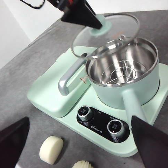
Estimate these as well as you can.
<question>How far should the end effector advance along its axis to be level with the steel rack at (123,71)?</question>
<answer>23.3 cm.</answer>
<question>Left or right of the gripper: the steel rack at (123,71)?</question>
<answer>Right.</answer>
